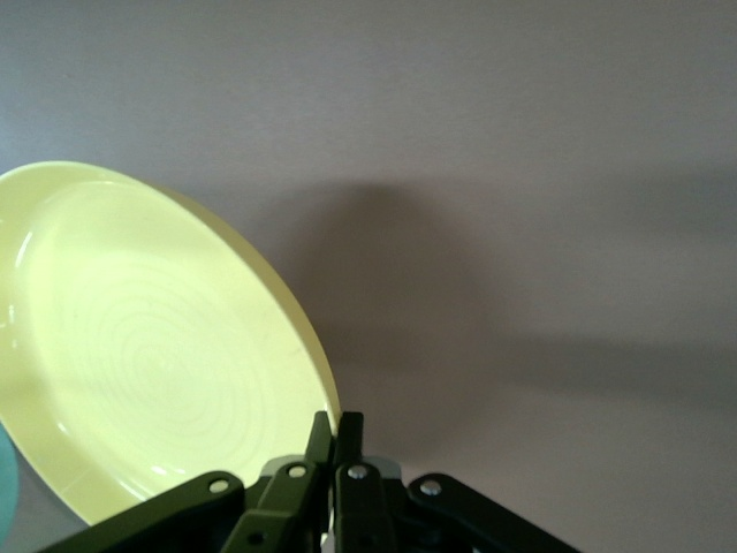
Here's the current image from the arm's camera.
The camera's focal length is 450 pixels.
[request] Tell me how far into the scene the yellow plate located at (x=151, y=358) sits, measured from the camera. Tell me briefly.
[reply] Roughly 18.6 cm from the viewpoint.
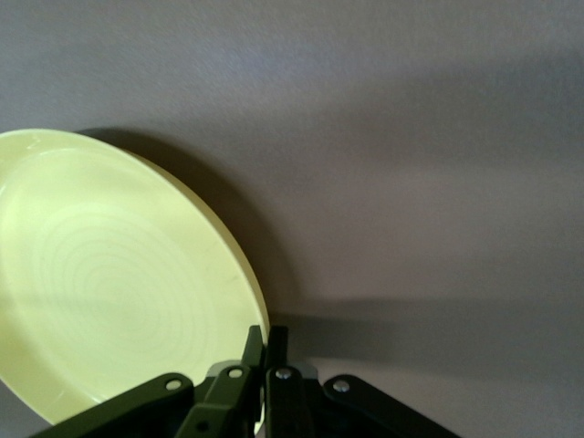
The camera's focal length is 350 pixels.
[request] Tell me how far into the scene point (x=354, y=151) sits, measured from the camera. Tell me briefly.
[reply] Roughly 12.6 cm from the viewpoint.
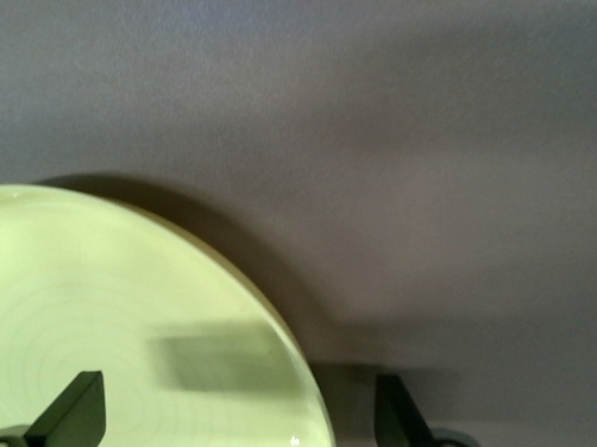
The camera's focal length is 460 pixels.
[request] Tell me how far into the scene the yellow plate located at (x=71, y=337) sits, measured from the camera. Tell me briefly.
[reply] Roughly 16.2 cm from the viewpoint.
